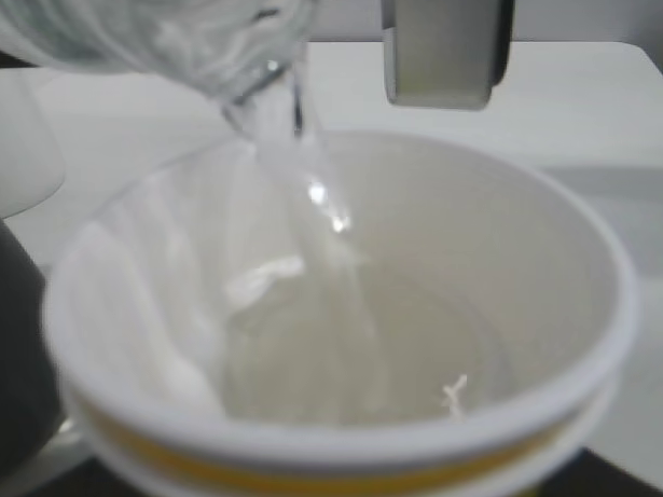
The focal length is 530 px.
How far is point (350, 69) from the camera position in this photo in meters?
0.485

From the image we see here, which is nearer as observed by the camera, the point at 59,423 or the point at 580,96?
the point at 59,423

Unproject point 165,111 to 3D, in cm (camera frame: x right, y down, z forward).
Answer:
(-13.6, -11.2, 43.1)

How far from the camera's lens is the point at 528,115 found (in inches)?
15.09

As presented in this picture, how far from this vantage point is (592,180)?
310 millimetres

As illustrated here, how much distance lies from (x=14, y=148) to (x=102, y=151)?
0.073 meters

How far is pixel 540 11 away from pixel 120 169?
0.409 meters

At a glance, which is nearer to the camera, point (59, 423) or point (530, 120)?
point (59, 423)

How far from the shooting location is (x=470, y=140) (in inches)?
14.20

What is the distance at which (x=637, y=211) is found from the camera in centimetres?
28.2

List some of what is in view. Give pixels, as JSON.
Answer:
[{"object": "stream", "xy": [308, 197]}, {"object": "cup", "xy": [501, 273]}]

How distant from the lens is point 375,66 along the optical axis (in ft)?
1.596

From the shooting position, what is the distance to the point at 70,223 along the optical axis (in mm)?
307

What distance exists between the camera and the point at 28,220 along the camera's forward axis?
0.312m

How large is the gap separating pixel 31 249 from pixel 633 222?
317 millimetres

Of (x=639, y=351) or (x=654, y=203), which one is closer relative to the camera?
(x=639, y=351)

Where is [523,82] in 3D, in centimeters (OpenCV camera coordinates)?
(15.7, -13.6, 43.4)

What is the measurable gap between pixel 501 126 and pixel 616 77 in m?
0.134
